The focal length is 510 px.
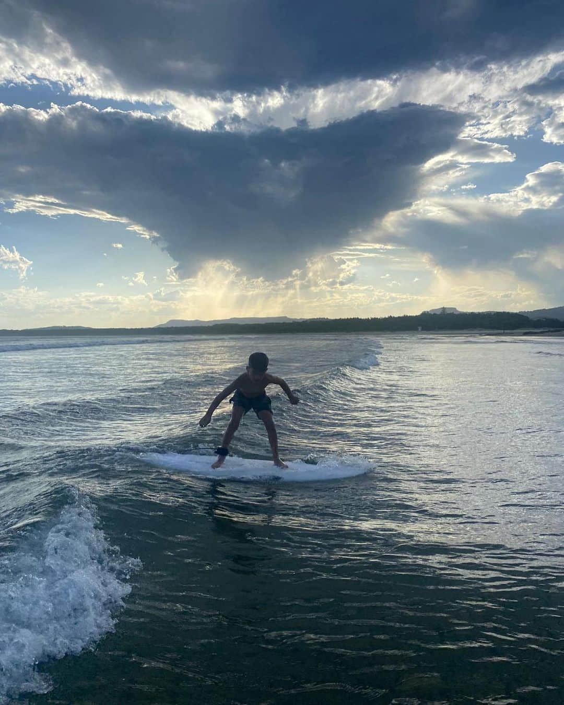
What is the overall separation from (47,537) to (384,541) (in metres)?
3.57

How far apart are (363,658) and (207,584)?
162 centimetres

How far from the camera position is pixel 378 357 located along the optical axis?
113 feet

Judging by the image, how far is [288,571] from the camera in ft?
15.9

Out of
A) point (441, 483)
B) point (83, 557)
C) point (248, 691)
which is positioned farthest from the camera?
point (441, 483)

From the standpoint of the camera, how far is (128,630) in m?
3.92

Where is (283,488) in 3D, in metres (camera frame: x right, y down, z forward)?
(0.03, 2.04, 7.66)

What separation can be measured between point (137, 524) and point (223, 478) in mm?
2226

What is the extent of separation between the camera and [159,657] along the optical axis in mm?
3607

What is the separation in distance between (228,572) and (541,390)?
15.3 meters

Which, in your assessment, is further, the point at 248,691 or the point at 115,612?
the point at 115,612

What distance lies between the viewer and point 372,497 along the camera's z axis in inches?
277

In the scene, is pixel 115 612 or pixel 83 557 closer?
pixel 115 612

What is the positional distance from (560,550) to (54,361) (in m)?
34.0

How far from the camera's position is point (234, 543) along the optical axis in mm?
5535

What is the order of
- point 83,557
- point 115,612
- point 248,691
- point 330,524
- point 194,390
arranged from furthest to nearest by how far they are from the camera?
point 194,390 → point 330,524 → point 83,557 → point 115,612 → point 248,691

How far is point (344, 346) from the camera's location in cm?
4912

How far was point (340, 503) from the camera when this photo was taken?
6898mm

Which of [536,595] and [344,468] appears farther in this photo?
[344,468]

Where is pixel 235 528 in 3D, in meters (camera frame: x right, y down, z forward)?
(-0.55, 2.06, 5.98)

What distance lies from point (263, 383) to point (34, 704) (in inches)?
240

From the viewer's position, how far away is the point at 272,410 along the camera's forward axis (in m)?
14.6

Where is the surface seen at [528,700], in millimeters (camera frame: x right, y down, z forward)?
(1530, 2159, 3172)
